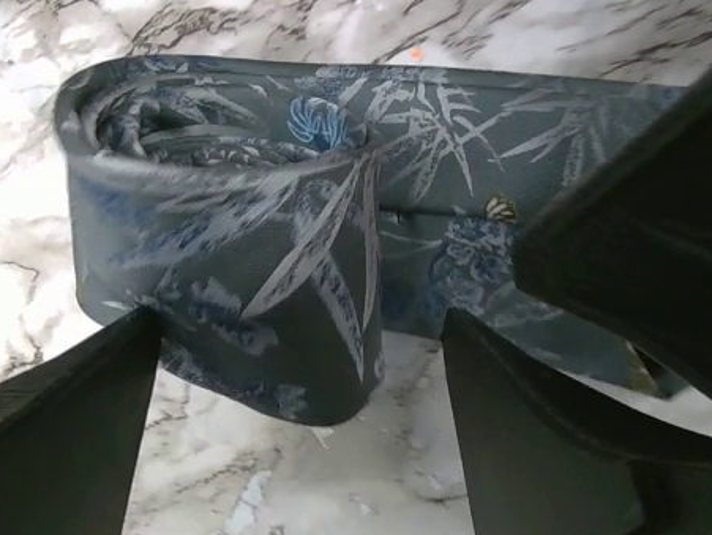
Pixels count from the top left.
lens-to-spot at (228, 95) distance = 16.5 cm
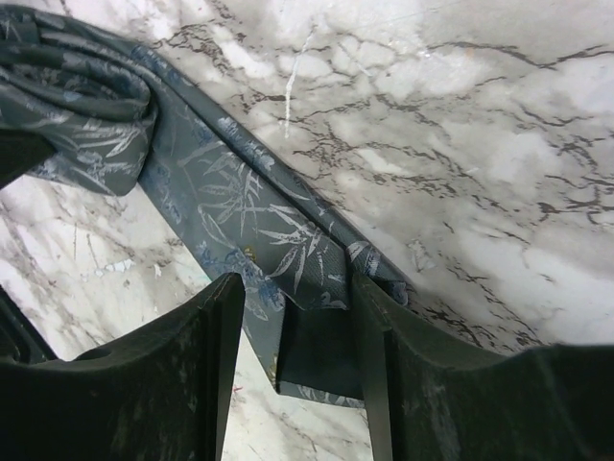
lens-to-spot at (57, 196) distance = 27.8 cm
